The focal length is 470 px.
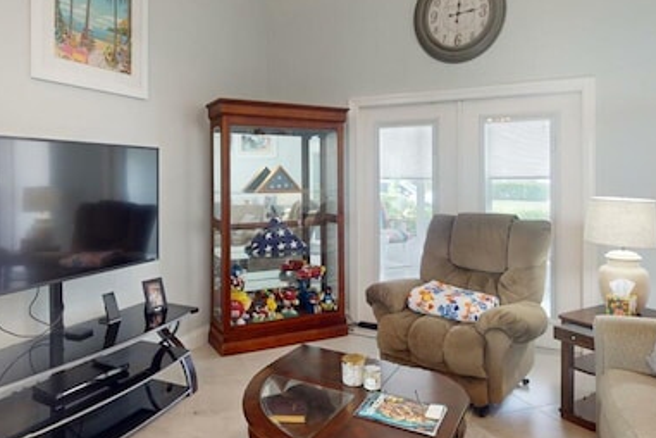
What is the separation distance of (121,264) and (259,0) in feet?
9.54

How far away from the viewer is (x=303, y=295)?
152 inches

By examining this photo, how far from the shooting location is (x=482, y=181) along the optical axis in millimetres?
3700

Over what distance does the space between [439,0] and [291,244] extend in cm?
221

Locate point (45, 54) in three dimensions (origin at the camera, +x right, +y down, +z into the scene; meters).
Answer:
(-1.49, -0.87, 2.39)

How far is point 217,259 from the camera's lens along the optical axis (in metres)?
3.55

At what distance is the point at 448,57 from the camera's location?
12.2ft

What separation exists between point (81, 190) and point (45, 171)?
217mm

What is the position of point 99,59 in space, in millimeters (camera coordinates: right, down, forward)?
(-1366, -946, 2717)

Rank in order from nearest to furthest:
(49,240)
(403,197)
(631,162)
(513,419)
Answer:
(49,240) < (513,419) < (631,162) < (403,197)

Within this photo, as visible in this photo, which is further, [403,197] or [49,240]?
[403,197]

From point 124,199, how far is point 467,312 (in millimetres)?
2000

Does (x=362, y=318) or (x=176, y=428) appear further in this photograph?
(x=362, y=318)

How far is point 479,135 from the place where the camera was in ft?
12.1

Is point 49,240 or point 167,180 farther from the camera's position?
point 167,180

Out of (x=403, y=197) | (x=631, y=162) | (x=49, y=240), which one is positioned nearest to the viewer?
(x=49, y=240)

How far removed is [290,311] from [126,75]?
2091 mm

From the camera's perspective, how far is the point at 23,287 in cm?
200

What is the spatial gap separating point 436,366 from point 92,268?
1.89m

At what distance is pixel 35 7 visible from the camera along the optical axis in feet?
7.58

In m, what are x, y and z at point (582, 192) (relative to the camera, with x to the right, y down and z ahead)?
(1.74, -0.19, 3.42)

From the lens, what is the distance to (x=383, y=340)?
2.81 meters

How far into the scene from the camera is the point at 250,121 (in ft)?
11.3
